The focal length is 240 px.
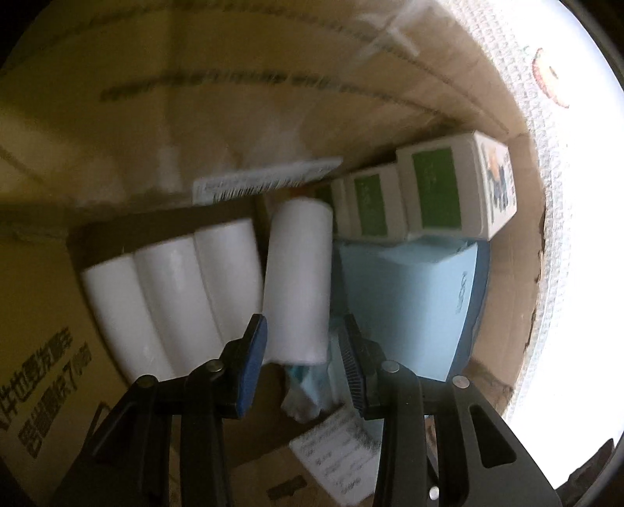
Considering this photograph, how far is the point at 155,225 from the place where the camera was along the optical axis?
0.172 m

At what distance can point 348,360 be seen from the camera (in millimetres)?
95

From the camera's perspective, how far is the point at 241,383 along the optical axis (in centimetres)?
7.3

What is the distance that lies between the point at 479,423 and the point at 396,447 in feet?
0.113

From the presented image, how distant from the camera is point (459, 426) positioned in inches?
1.83

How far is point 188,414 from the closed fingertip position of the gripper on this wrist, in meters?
0.085

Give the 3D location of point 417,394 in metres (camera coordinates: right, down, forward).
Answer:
(0.034, 0.042, 0.061)

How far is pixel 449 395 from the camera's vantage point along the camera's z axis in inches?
2.43

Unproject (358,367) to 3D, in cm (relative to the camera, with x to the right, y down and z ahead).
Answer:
(1.9, 4.0, 8.2)

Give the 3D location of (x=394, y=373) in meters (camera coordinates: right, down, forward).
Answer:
(0.030, 0.040, 0.073)

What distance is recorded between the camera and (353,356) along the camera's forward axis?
0.289ft

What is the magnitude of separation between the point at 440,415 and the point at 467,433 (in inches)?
0.64

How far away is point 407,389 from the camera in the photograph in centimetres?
6.4

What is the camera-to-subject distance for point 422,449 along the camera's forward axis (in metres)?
0.041

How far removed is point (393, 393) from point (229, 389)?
0.054 meters

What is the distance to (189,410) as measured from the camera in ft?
0.180
